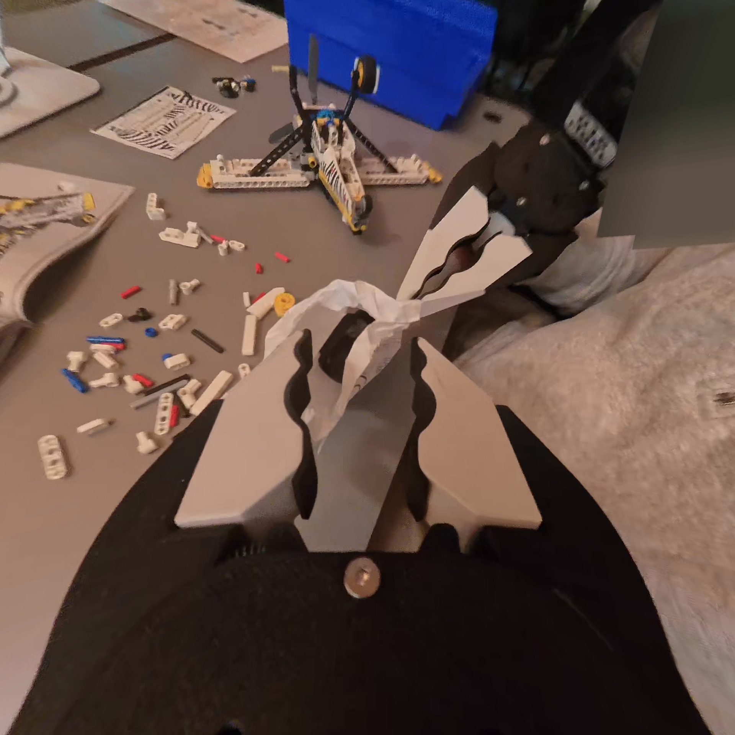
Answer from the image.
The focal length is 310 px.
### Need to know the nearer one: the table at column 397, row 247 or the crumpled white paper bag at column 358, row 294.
The crumpled white paper bag

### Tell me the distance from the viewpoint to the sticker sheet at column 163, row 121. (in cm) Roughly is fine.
~39 cm

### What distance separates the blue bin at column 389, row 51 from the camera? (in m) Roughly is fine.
~0.43 m

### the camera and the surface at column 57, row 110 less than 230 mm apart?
No

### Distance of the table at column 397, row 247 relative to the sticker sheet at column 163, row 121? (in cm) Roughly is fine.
~34 cm

